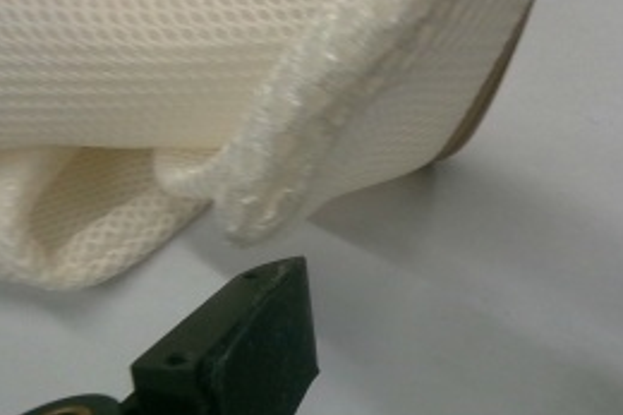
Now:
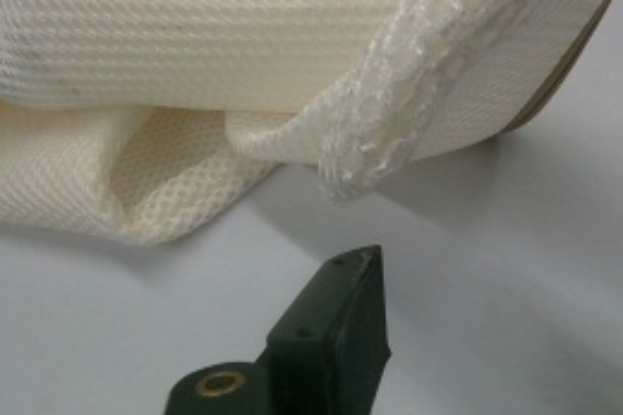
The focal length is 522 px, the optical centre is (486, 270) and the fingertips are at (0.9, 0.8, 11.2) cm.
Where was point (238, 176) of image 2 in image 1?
[170, 214]
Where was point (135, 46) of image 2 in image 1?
[48, 87]
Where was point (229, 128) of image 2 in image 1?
[157, 165]
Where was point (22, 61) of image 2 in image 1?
out of view
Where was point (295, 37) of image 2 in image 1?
[217, 74]
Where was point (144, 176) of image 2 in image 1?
[71, 217]
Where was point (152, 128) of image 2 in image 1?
[78, 167]
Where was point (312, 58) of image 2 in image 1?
[237, 94]
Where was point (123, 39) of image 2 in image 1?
[34, 80]
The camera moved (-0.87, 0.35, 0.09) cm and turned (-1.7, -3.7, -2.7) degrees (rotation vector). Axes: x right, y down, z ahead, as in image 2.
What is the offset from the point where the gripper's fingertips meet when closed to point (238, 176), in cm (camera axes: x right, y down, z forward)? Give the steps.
In image 1: (170, 214)
Lens distortion: small
Without the rotation = (170, 214) rotated by (1.7, 3.7, 2.7) degrees = (216, 187)
Disparity in x = 216 - 238 = -22 px
Pixels from centre = 216 - 486 = -270 px
Depth = (focal length · move right - pixels from centre · move ahead) / disparity = (522 · (-0.87) - (-270) · 0.09) / (-22) = (-454.14 - (-24.3)) / (-22) = -429.84 / (-22) = 19.5 cm
Right of the camera = (x - centre x) · depth / focal length = (238 - 486) · 19.5 / 522 = -9.3 cm
Down from the camera = (y - centre y) · depth / focal length = (176 - 270) · 19.5 / 522 = -3.5 cm
Offset = (right, down, depth) - fingertips = (-9.3, -3.5, 19.5) - (0.9, 0.8, 11.2) = (-10.2, -4.3, 8.3) cm
If I closed now, would that point be between the fingertips? no
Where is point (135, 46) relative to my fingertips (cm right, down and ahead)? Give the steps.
In image 1: (48, 87)
Lens distortion: small
Without the rotation = (48, 87) rotated by (1.7, 3.7, 2.7) degrees = (107, 60)
Disparity in x = 107 - 135 = -28 px
Pixels from centre = 107 - 486 = -379 px
Depth = (focal length · move right - pixels from centre · move ahead) / disparity = (522 · (-0.87) - (-379) · 0.09) / (-28) = (-454.14 - (-34.11)) / (-28) = -420.03 / (-28) = 15.0 cm
Right of the camera = (x - centre x) · depth / focal length = (135 - 486) · 15.0 / 522 = -10.1 cm
Down from the camera = (y - centre y) · depth / focal length = (46 - 270) · 15.0 / 522 = -6.4 cm
Offset = (right, down, depth) - fingertips = (-10.1, -6.4, 15.0) - (0.9, 0.8, 11.2) = (-11.0, -7.2, 3.8) cm
If I closed now, would that point be between the fingertips? no
